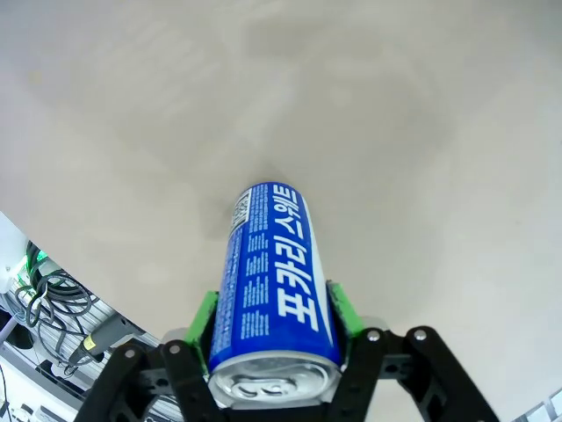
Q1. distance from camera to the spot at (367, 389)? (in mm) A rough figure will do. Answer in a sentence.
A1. Judging by eye, the spot at (367, 389) is 78 millimeters from the camera.

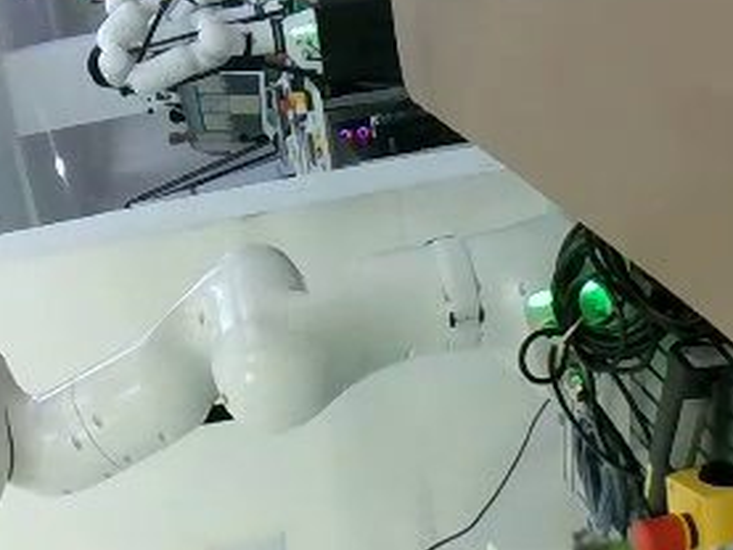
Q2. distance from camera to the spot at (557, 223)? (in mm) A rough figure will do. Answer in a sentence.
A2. Judging by eye, the spot at (557, 223) is 948 millimeters from the camera.

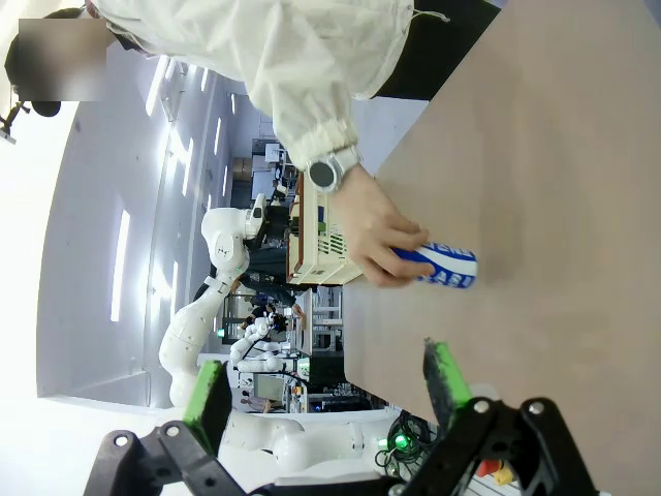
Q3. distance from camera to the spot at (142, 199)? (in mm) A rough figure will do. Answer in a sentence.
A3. Judging by eye, the spot at (142, 199) is 3306 millimeters from the camera.

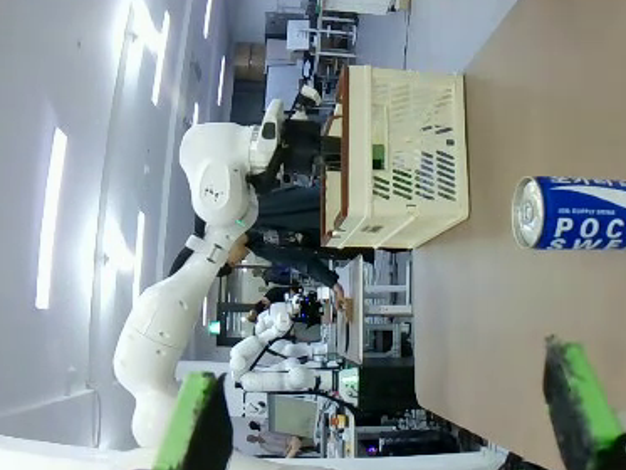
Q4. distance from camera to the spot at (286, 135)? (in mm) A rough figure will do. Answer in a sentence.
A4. Judging by eye, the spot at (286, 135) is 991 millimeters from the camera.

